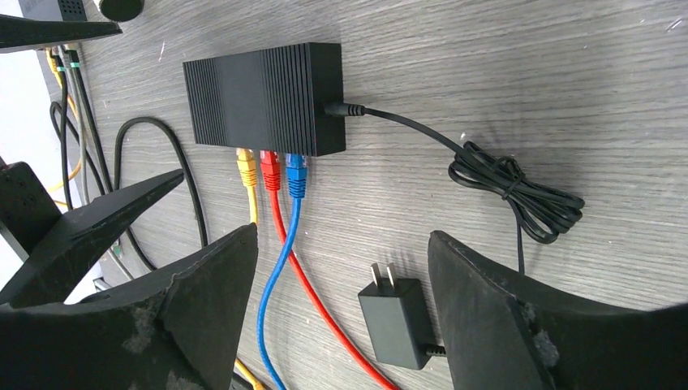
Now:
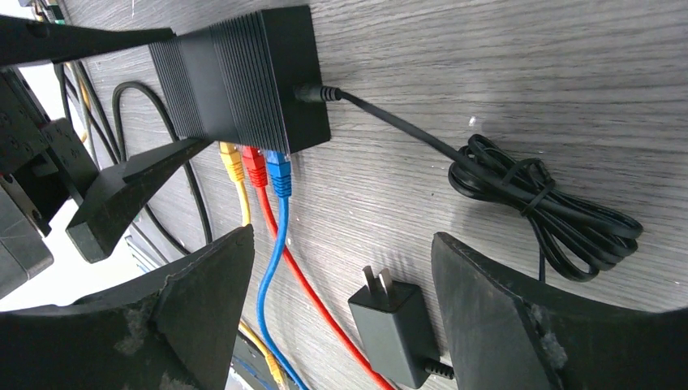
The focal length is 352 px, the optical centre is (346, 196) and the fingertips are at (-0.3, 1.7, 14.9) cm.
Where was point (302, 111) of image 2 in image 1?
[328, 124]
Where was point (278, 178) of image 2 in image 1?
[296, 181]
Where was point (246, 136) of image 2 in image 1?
[273, 142]
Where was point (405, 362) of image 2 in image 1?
[409, 344]
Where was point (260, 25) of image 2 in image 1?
[306, 53]
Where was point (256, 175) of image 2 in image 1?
[272, 179]
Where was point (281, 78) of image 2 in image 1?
[316, 95]
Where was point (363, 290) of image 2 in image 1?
[370, 286]
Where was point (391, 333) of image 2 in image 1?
[398, 316]
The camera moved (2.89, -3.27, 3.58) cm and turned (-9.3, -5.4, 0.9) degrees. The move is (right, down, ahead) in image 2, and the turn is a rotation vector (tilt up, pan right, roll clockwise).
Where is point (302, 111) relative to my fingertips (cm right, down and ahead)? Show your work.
Same point in image 1: (328, 124)
Lens distortion: small
With the camera's turn undone = (328, 124) rotated by (9.3, 5.4, -0.9) degrees = (360, 62)
Parallax in x = 360 - 302 = 58 px
Pixels from centre = 360 - 346 = 14 px
Depth = (focal length · move right - pixels from centre · move ahead) / parallax = (352 · 2.89 - 14 · 3.58) / 58 = (1017.28 - 50.12) / 58 = 967.16 / 58 = 16.7 cm
Right of the camera = (x - centre x) · depth / focal length = (302 - 346) · 16.7 / 352 = -2.1 cm
Down from the camera = (y - centre y) · depth / focal length = (111 - 196) · 16.7 / 352 = -4.0 cm
From the fingertips = (right, down, depth) - fingertips = (-2.1, -4.0, 16.7) - (-0.3, 1.7, 14.9) = (-1.8, -5.7, 1.8) cm
If I closed now, would that point be between the fingertips? no
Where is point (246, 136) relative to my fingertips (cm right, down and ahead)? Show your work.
Same point in image 1: (273, 142)
Lens distortion: small
With the camera's turn undone = (273, 142) rotated by (9.3, 5.4, -0.9) degrees = (304, 84)
Parallax in x = 304 - 246 = 58 px
Pixels from centre = 304 - 346 = -42 px
Depth = (focal length · move right - pixels from centre · move ahead) / parallax = (352 · 2.89 - (-42) · 3.58) / 58 = (1017.28 - (-150.36)) / 58 = 1167.64 / 58 = 20.1 cm
Right of the camera = (x - centre x) · depth / focal length = (246 - 346) · 20.1 / 352 = -5.7 cm
Down from the camera = (y - centre y) · depth / focal length = (136 - 196) · 20.1 / 352 = -3.4 cm
From the fingertips = (right, down, depth) - fingertips = (-5.7, -3.4, 20.1) - (-0.3, 1.7, 14.9) = (-5.4, -5.1, 5.2) cm
If I closed now, would that point be between the fingertips? no
